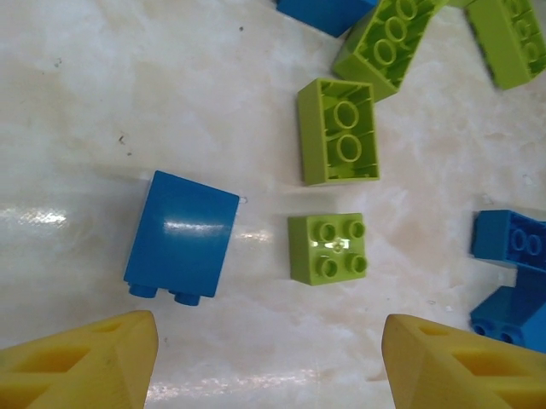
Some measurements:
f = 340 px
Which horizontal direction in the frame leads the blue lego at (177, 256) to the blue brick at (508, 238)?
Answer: Right
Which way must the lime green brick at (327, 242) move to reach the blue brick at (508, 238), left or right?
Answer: Right
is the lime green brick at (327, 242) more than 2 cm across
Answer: Yes
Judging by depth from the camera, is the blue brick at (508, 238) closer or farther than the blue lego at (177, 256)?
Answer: Farther
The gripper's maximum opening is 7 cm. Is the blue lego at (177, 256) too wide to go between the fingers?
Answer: No
